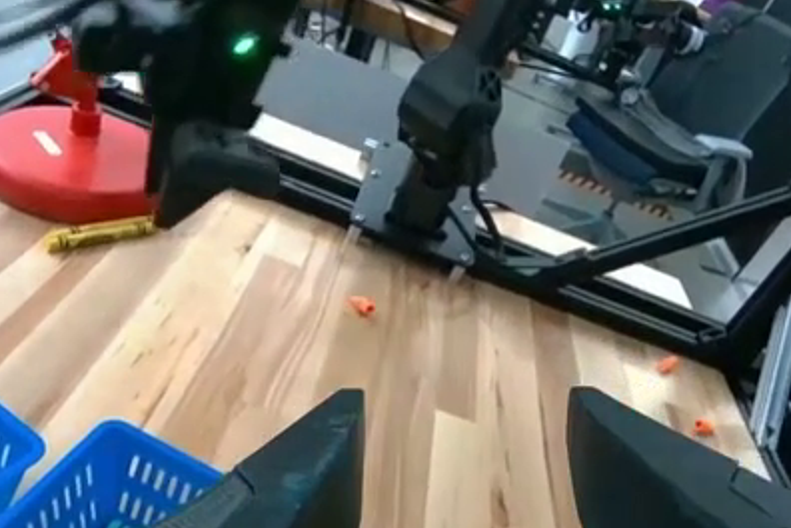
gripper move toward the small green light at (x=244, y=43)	Left by 10.6 centimetres, up by 7.2 centimetres, forward by 29.8 centimetres
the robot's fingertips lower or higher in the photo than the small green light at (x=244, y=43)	Lower
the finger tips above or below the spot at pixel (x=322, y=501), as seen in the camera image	Above
